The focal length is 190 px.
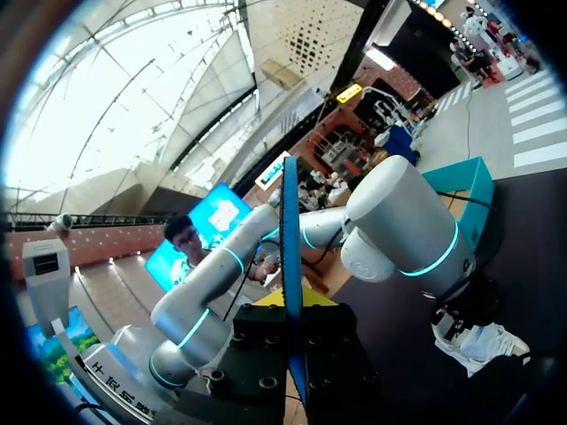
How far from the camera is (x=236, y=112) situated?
522.4 centimetres

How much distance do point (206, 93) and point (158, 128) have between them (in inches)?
63.90

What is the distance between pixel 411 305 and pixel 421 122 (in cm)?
563.3

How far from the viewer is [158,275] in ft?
3.806

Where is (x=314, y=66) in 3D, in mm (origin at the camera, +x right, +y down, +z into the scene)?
(648, -5150, 4801)

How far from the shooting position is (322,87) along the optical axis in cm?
565.5

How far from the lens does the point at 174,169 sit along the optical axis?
4.727 meters

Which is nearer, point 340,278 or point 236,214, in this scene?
point 236,214

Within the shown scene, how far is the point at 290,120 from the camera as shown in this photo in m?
6.634

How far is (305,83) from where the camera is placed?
5480 mm

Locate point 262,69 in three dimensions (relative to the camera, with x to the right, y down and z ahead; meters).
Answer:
(-1.080, -4.832, 4.589)

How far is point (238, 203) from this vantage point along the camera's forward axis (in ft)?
4.986

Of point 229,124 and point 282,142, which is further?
point 282,142

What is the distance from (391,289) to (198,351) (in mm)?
649

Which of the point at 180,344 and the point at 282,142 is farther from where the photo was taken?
the point at 282,142

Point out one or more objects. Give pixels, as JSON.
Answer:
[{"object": "shoe", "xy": [474, 343]}, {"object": "insole", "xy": [291, 230]}]

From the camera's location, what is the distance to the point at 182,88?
3.005m

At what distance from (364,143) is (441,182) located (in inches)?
250.53
